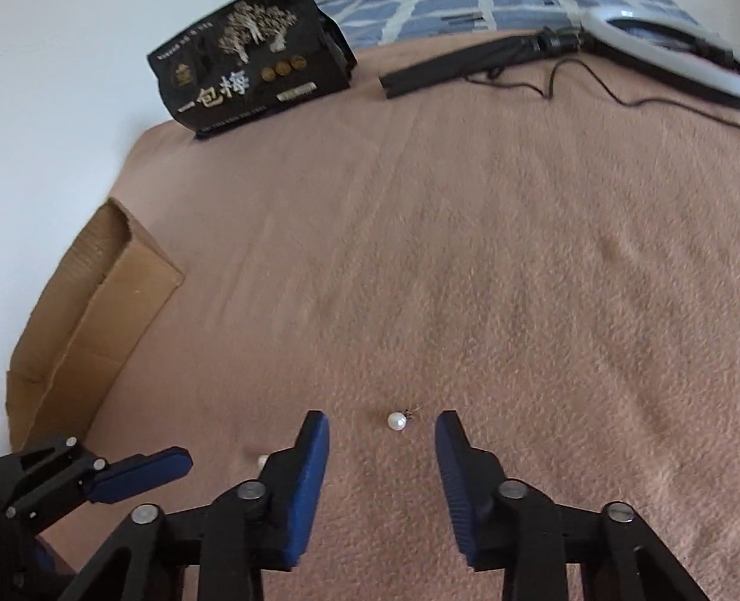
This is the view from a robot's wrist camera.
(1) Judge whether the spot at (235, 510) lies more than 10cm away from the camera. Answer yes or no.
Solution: No
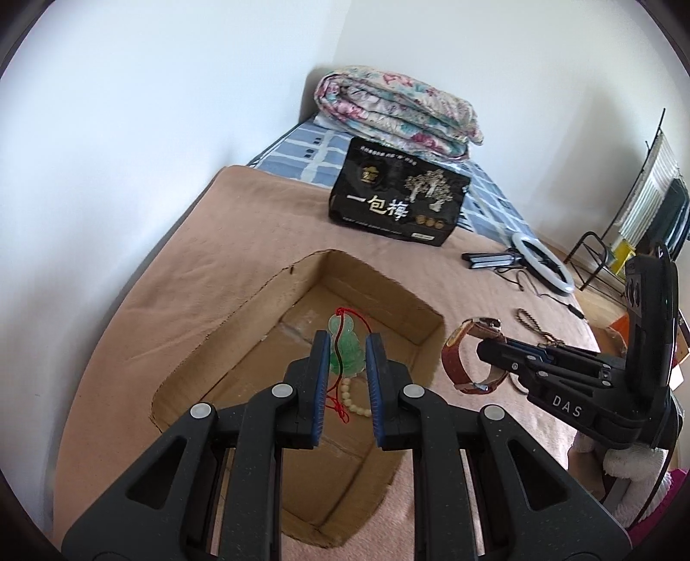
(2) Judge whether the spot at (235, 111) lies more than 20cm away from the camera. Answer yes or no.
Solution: Yes
